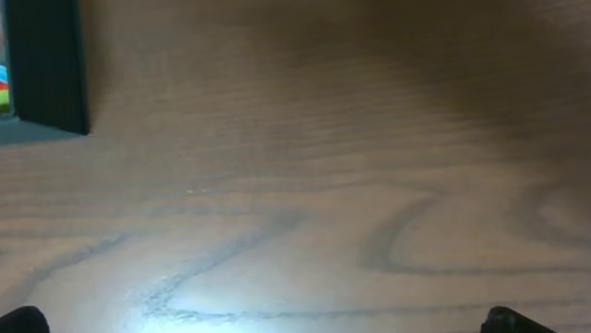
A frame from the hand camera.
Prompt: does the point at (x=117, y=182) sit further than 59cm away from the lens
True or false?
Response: False.

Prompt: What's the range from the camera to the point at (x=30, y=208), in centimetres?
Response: 26.6

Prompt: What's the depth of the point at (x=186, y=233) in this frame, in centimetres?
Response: 27.2

